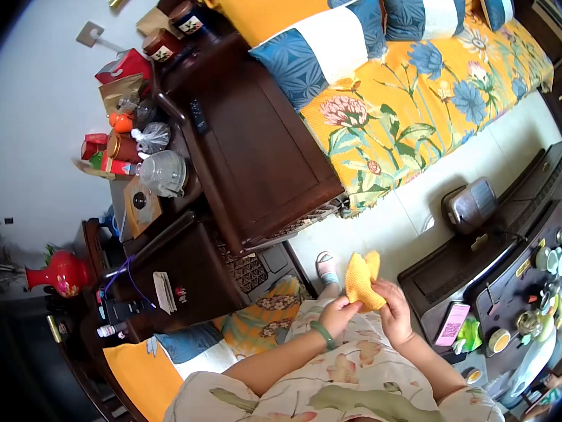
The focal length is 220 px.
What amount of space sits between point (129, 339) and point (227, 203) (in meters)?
0.797

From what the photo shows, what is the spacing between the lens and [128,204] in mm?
728

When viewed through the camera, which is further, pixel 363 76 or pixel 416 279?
pixel 416 279

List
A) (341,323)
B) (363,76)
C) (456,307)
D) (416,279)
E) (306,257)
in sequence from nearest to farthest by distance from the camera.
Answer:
1. (341,323)
2. (456,307)
3. (363,76)
4. (416,279)
5. (306,257)

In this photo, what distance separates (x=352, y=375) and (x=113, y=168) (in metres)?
1.041

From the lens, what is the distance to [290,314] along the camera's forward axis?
77.6cm

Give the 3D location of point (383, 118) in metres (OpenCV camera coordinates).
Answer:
(0.365, -0.329, 0.660)

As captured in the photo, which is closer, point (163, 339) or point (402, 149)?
point (402, 149)

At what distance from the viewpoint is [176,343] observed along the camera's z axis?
0.720 m

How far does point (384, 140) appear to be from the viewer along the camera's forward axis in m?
0.661

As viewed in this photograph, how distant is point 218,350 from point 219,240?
22.36 inches

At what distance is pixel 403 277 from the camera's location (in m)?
0.903

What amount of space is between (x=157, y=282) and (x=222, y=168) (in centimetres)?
46.9

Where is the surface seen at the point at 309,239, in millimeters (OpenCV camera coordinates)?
(151, 151, 1151)

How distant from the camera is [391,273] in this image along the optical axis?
1003mm

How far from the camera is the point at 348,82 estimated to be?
70.3 centimetres

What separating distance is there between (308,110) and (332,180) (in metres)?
0.408

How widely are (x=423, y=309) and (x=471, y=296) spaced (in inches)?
6.89

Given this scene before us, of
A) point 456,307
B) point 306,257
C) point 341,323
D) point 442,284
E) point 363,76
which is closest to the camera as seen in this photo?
point 341,323

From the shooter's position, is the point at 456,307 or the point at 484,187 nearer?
the point at 456,307

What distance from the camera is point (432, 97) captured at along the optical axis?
1.936 ft

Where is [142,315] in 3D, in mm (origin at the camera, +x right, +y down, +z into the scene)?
(-591, 446, 700)

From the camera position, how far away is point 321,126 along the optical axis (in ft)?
2.418
